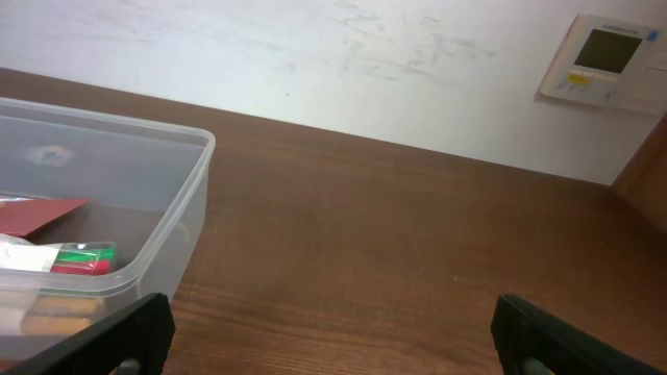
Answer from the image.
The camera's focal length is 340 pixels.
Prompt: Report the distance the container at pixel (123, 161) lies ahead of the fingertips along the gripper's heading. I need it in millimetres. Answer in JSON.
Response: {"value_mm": 231}

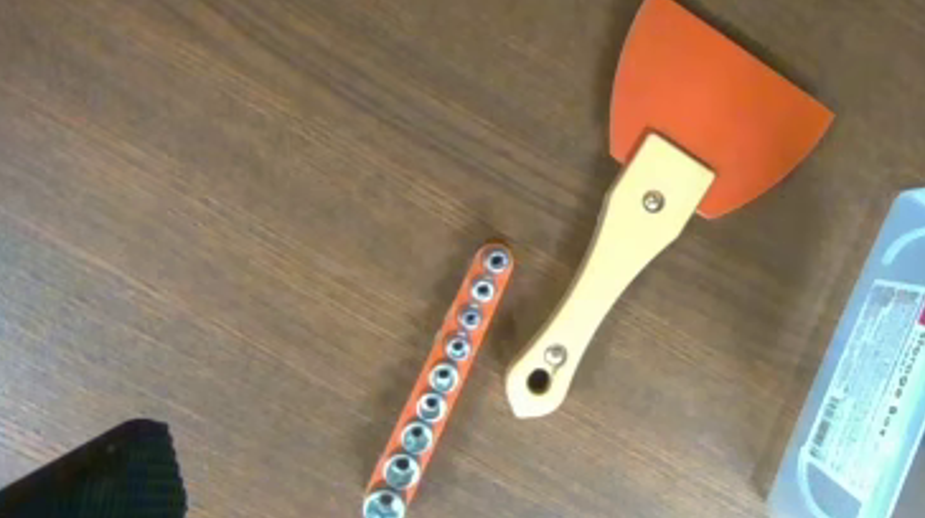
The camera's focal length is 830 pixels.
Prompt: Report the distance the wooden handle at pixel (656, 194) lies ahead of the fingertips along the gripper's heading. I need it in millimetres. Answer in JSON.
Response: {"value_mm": 241}

